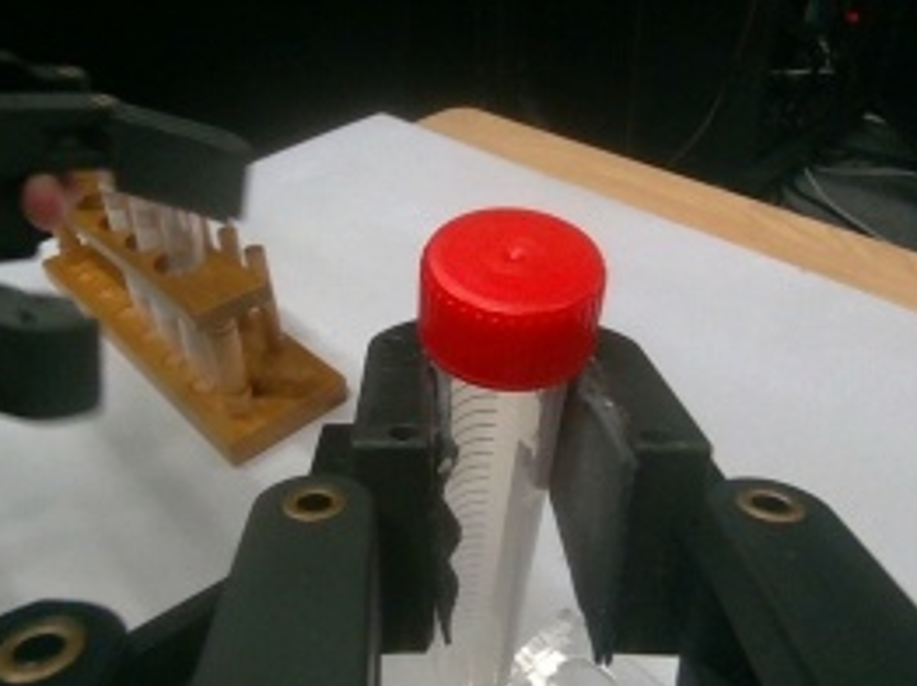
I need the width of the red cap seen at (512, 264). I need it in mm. 17 millimetres
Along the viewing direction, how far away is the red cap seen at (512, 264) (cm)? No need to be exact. The depth is 7 centimetres.
